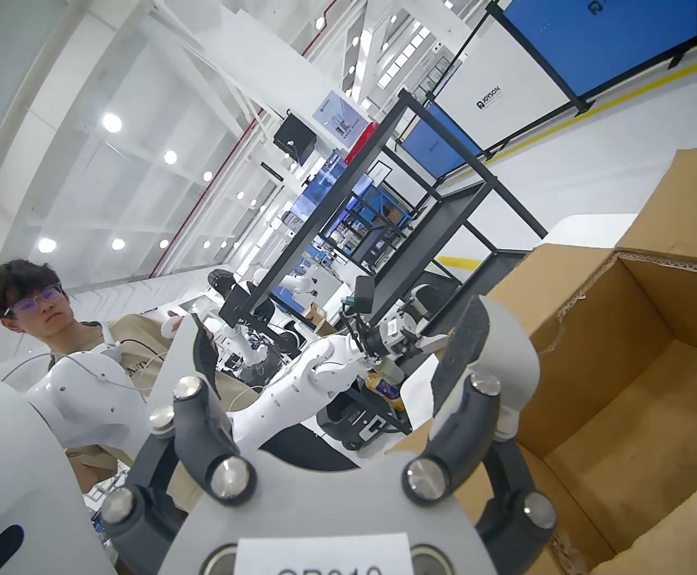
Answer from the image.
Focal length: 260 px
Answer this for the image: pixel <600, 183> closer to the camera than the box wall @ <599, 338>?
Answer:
Nope
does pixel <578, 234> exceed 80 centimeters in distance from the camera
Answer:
Nope
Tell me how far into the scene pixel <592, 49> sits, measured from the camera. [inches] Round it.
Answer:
Around 63 inches
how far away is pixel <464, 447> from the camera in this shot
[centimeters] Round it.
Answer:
Around 7 centimeters
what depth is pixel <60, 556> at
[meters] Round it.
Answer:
Around 0.22 meters
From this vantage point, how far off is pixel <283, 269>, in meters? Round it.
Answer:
Around 0.82 meters
